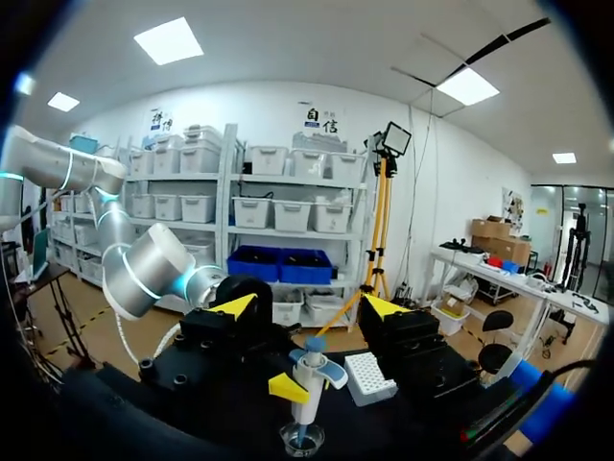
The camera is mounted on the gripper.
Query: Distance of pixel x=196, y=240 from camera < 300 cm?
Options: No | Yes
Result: Yes
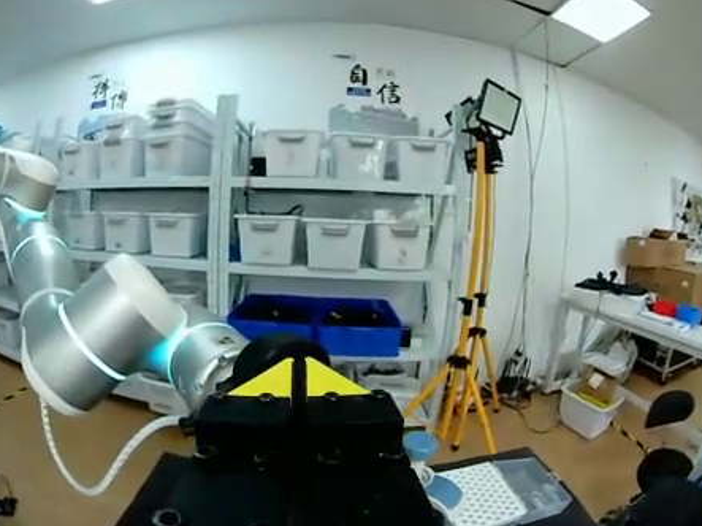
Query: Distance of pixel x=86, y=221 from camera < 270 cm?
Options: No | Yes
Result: Yes
